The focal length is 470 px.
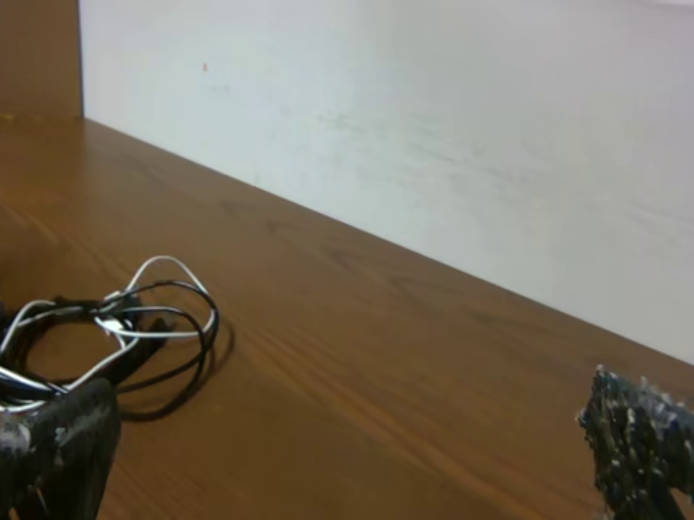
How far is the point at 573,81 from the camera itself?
1.642 feet

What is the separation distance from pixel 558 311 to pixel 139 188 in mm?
593

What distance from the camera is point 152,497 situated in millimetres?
272

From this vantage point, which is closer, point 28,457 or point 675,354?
point 28,457

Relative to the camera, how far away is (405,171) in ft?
2.057

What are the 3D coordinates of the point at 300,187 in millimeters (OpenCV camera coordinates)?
(-72, -113, 725)

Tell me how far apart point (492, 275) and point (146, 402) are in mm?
433

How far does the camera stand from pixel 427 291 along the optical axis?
22.02 inches

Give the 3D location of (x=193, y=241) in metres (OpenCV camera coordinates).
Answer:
(-0.185, -0.022, 0.562)

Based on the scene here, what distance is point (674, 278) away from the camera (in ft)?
1.628

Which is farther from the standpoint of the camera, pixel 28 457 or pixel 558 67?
pixel 558 67

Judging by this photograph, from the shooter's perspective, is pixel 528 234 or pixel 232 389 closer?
pixel 232 389

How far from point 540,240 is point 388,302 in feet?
0.662

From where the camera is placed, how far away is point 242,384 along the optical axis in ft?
1.205

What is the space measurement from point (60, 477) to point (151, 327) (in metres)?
0.336

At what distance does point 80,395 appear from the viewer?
0.271 ft

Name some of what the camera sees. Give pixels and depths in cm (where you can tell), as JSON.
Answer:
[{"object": "cables", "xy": [101, 340]}, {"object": "pale wall", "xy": [464, 145], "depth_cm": 57.8}]

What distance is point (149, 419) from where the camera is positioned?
321 mm
